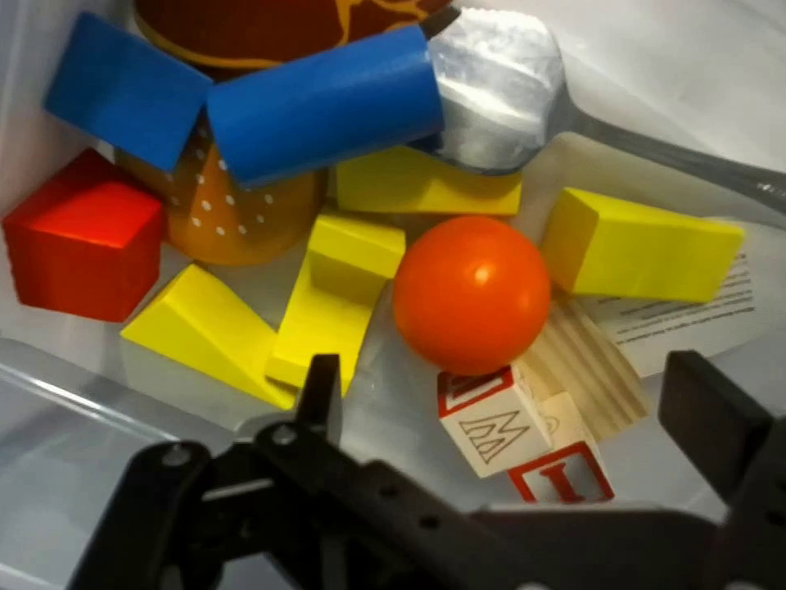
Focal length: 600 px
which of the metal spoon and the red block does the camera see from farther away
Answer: the metal spoon
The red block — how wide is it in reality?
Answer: ~44 mm
